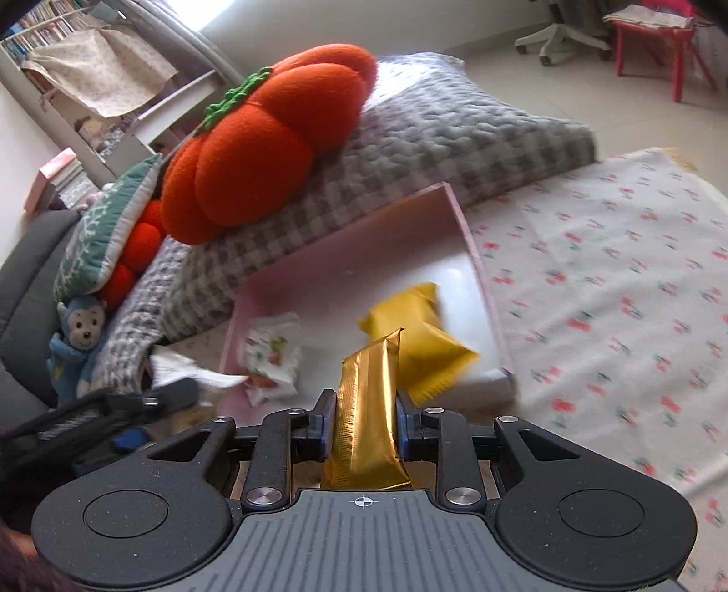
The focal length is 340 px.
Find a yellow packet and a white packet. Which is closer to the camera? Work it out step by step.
Yellow packet: pixel (433, 358), depth ≈ 17.8 cm
White packet: pixel (269, 356), depth ≈ 28.0 cm
Compare the depths: 17.8 < 28.0
Closer to the camera: yellow packet
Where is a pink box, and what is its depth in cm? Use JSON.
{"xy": [418, 239], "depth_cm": 30.8}
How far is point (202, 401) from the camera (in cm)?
17.7
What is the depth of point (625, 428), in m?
0.14
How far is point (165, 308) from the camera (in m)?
0.44
